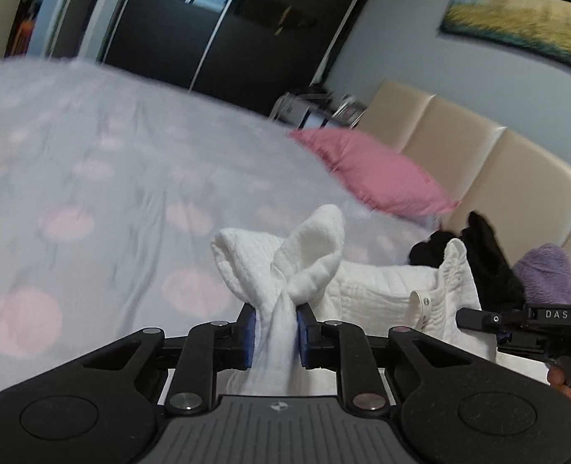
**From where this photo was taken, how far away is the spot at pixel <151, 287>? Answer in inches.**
11.3 inches.

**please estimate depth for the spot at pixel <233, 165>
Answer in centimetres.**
70.0 centimetres.

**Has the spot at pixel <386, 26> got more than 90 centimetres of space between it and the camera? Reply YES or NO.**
YES.

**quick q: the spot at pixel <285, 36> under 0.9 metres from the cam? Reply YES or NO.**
NO.

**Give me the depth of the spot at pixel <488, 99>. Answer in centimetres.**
107.9 centimetres.

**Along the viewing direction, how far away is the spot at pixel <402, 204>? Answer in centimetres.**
96.7 centimetres.

